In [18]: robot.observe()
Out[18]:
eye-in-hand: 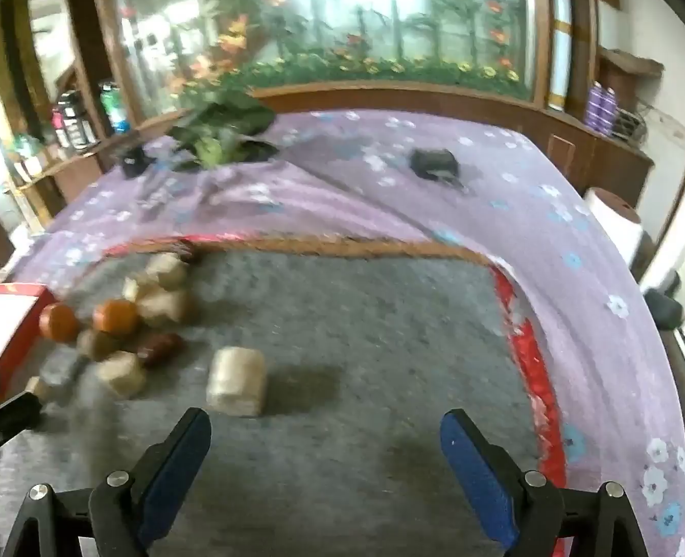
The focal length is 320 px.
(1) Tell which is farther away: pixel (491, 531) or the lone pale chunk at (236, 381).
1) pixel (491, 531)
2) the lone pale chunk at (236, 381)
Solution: 2
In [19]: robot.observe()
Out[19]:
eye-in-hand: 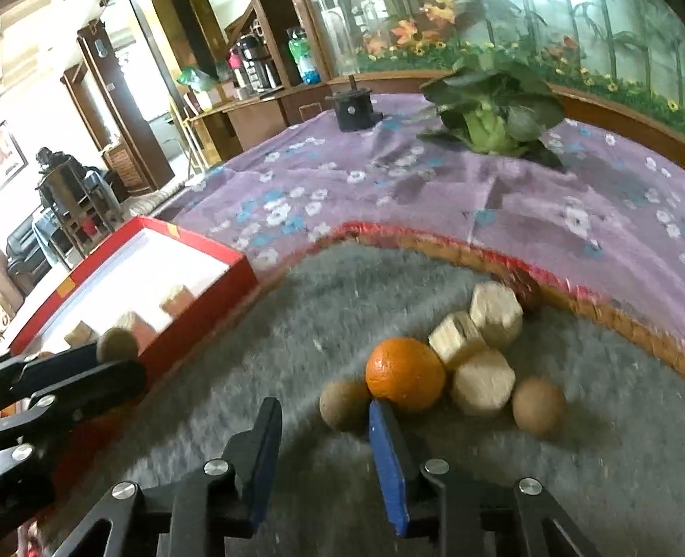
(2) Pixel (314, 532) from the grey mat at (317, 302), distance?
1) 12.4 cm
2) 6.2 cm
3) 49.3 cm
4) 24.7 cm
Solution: 1
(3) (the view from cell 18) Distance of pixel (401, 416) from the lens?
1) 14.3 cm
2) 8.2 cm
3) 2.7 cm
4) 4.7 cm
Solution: 1
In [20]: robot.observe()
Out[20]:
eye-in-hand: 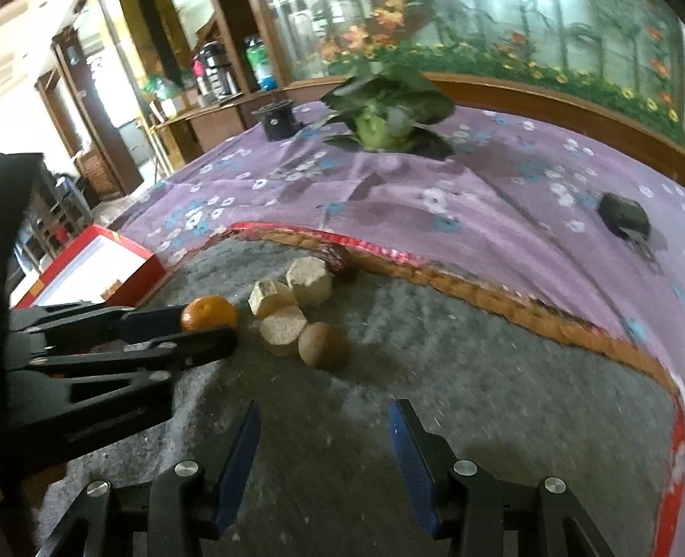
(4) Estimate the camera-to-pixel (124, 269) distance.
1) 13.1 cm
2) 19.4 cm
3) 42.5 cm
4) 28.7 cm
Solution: 4
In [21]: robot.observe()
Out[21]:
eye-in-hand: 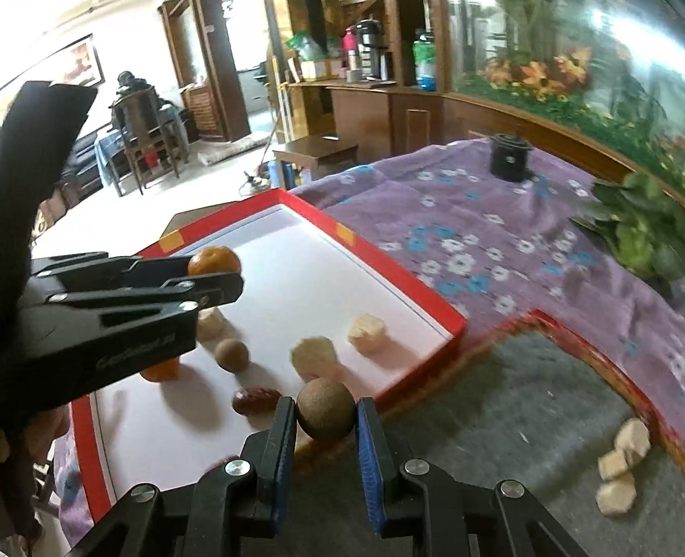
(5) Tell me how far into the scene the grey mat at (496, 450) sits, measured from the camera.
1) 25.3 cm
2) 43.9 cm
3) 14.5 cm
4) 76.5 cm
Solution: 3
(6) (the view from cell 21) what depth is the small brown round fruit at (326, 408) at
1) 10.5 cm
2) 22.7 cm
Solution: 1
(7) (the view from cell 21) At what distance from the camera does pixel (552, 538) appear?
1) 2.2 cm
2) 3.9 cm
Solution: 2
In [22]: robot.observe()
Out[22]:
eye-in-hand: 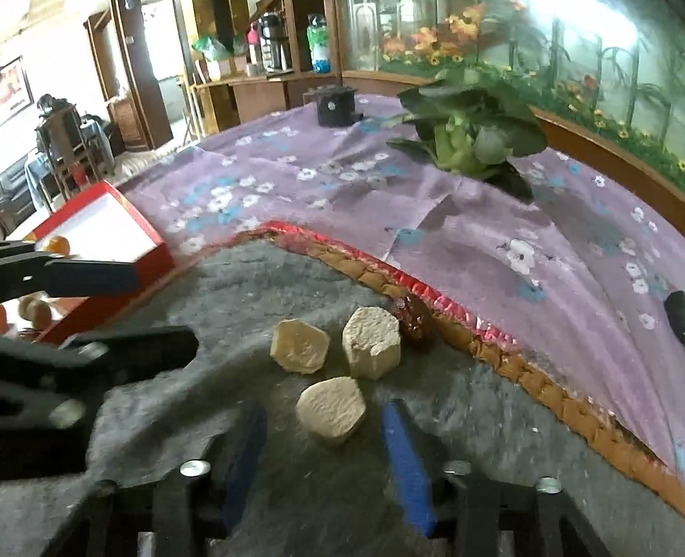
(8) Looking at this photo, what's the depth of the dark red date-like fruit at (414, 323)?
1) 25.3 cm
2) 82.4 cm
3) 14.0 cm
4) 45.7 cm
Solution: 3
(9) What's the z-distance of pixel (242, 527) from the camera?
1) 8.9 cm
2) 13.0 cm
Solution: 1
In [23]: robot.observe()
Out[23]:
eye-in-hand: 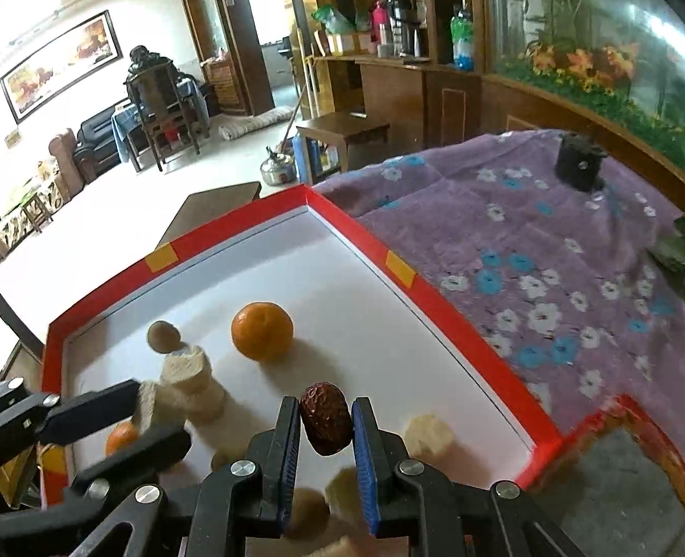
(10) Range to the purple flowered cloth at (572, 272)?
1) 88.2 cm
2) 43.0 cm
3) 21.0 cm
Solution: 3
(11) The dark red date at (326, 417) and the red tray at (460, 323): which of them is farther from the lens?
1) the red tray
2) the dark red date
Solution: 1
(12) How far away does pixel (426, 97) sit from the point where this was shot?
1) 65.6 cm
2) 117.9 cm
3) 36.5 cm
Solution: 2
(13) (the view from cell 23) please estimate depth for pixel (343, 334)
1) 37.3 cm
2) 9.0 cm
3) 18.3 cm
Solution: 3
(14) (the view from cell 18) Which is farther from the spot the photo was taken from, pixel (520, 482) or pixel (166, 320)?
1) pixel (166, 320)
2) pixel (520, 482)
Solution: 1
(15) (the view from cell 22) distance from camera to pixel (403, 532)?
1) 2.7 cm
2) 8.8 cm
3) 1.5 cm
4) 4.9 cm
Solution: 2
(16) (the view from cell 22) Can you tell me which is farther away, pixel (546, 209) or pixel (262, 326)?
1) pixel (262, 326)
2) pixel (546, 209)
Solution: 2
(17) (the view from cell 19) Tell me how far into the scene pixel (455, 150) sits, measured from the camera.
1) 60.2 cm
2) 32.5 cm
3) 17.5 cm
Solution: 2
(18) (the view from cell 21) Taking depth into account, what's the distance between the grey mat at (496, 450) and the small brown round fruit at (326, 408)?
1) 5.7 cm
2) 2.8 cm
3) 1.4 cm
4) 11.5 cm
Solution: 4
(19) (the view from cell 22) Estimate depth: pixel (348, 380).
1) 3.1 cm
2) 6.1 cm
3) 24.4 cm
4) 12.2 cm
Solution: 4
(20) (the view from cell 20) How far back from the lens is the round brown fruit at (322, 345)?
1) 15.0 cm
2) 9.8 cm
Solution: 1
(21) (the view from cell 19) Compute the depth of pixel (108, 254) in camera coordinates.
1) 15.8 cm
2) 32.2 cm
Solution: 2
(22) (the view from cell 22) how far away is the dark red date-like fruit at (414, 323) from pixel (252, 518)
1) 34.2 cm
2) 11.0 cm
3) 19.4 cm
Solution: 2
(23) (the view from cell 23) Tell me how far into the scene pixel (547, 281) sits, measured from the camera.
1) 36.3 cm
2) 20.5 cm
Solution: 2
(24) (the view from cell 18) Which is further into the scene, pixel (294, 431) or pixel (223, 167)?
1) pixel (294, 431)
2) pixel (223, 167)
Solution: 2
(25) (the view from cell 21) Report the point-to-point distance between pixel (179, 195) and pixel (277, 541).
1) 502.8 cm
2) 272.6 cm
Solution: 2
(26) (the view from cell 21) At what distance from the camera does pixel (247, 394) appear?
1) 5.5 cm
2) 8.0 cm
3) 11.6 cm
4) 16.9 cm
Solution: 4
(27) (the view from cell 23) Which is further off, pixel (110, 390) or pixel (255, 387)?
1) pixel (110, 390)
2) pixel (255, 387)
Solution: 2
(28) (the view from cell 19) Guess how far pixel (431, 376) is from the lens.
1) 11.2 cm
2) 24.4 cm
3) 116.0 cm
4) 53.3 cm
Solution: 1
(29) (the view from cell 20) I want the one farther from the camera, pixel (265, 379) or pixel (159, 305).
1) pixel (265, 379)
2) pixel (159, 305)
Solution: 2
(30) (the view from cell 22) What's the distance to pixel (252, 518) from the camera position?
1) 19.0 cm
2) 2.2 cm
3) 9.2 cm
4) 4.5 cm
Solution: 3
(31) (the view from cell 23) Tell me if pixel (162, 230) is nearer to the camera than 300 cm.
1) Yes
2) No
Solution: 1
